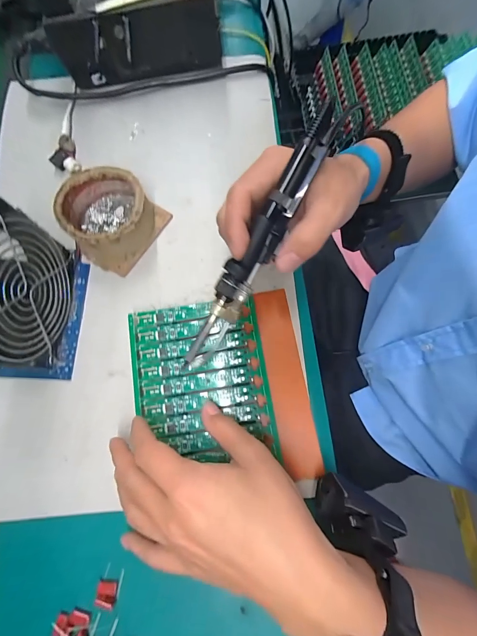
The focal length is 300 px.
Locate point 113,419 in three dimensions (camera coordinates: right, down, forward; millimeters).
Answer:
(-117, 95, 285)

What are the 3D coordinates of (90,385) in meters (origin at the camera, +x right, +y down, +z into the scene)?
(-0.143, 0.066, 0.296)

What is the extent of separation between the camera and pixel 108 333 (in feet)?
0.995

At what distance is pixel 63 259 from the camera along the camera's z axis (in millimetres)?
296

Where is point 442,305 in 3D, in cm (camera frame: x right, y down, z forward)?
(21.4, -1.3, 31.9)

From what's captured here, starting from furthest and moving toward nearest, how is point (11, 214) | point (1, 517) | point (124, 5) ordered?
point (124, 5)
point (1, 517)
point (11, 214)

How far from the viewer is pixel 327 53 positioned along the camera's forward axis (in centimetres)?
54.1

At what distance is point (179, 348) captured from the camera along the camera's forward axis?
0.285m

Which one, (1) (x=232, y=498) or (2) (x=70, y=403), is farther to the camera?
(2) (x=70, y=403)

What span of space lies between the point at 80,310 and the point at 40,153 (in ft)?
0.788

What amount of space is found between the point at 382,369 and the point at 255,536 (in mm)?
297

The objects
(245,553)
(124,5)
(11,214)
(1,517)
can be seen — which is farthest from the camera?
(124,5)

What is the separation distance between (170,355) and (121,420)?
75 mm

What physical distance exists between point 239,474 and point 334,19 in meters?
1.080

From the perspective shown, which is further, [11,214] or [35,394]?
[35,394]

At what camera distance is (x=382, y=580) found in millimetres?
189

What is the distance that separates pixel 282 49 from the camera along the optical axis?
540 mm

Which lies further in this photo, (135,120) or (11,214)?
(135,120)

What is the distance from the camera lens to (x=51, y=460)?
0.276 meters

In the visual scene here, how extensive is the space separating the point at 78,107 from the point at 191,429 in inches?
15.05

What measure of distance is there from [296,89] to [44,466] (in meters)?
0.772

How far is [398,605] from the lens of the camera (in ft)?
0.592

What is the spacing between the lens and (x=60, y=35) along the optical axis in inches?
12.57
